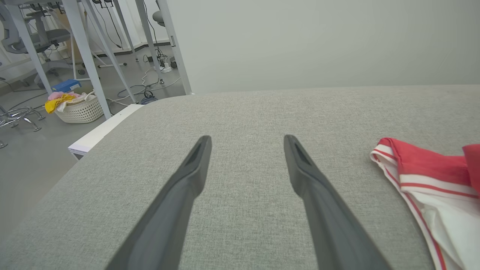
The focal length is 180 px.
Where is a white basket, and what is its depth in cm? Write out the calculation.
Location: (80, 113)
Edges: (76, 103), (82, 123)
Span in pixels = sqrt((82 - 76)^2 + (123 - 103)^2) = 21 px
Physical span ≈ 13.7 cm
Distance from the camera = focal length * physical span / span in pixels = 180 * 13.7 / 21 = 117.4 cm
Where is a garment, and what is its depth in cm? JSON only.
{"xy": [434, 178], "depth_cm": 17.4}
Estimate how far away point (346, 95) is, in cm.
36.5
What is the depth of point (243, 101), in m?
0.391
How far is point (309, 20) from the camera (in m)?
0.530
